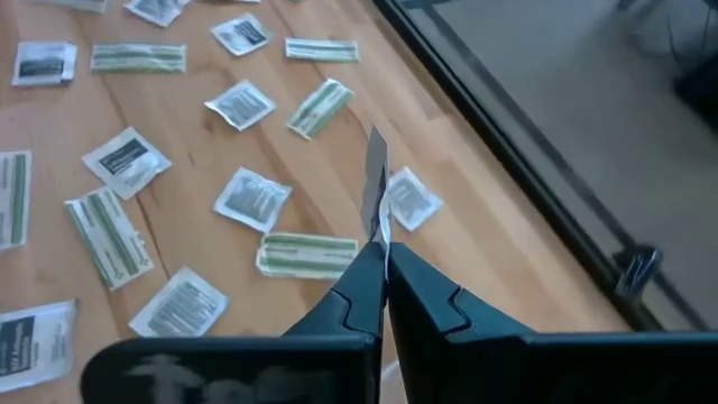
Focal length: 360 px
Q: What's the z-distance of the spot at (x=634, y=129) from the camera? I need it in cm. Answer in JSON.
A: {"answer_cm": 190.2}
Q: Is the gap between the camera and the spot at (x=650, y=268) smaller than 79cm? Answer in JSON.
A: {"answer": true}
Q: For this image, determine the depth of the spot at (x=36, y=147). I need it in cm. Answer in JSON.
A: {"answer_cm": 31.9}
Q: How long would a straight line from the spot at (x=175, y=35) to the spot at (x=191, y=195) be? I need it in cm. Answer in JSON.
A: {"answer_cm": 20.6}
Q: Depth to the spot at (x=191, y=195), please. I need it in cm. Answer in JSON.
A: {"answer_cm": 32.9}
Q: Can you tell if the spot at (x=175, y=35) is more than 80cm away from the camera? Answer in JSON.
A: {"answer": false}
